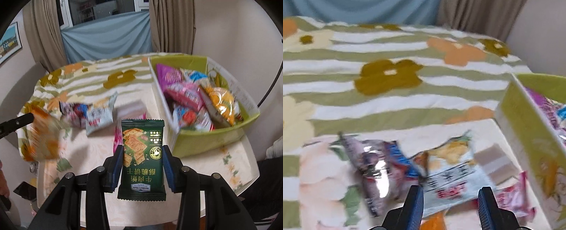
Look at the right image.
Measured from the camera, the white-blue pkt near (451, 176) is 0.294 metres away.
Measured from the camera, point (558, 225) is 0.300 metres away.
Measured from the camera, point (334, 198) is 0.299 metres away.
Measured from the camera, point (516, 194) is 0.310 metres away.
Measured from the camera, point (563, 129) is 0.368 metres away.
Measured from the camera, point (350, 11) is 1.257 metres away.
